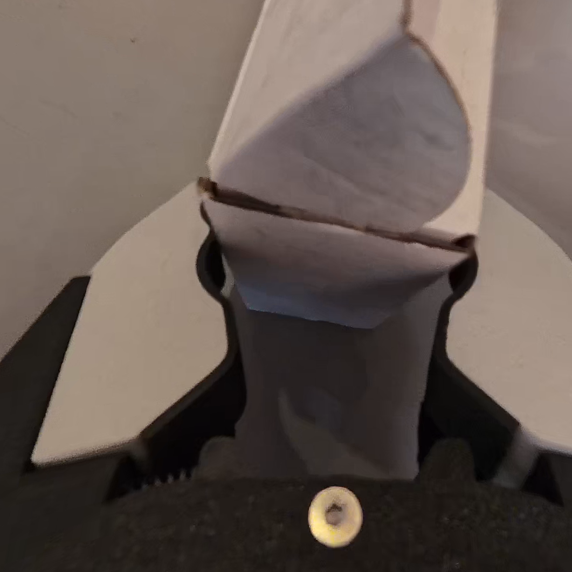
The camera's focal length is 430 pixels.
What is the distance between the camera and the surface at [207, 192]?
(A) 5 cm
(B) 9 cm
B

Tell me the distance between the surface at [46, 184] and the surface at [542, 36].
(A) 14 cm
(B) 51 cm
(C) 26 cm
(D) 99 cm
C

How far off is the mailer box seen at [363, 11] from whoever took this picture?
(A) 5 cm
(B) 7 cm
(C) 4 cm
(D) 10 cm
A

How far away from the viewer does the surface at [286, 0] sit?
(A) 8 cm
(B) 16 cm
A

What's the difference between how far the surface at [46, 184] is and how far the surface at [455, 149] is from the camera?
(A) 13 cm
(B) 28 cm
A

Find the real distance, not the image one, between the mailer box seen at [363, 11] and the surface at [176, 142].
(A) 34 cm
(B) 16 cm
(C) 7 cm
B

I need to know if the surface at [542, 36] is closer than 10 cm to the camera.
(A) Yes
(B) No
B

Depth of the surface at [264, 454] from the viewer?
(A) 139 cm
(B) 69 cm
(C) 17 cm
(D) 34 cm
C

